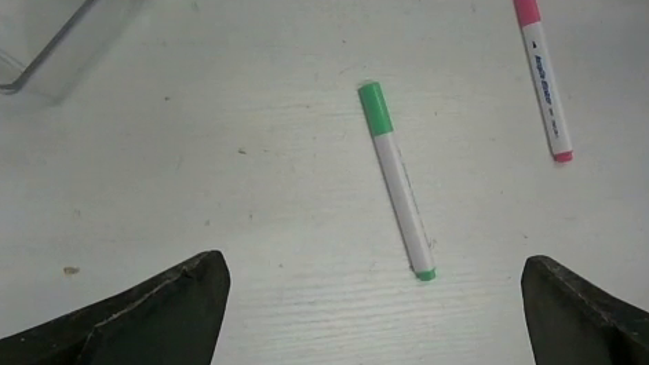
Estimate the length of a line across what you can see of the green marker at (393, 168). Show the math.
Physical size: about 12.2 cm
Edge pixels: (368, 84), (427, 279)
Size in the image = sqrt((427 - 368)^2 + (279 - 84)^2) = 204 px
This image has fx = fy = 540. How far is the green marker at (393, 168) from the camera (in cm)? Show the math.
Distance from the camera = focal length * physical size / size in the image = 540 * 12.2 / 204 = 32.3 cm
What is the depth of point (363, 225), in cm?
32.4
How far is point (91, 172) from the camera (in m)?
0.278
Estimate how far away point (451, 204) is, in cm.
34.1
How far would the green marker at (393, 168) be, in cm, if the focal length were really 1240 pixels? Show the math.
Distance from the camera = focal length * physical size / size in the image = 1240 * 12.2 / 204 = 74.2 cm
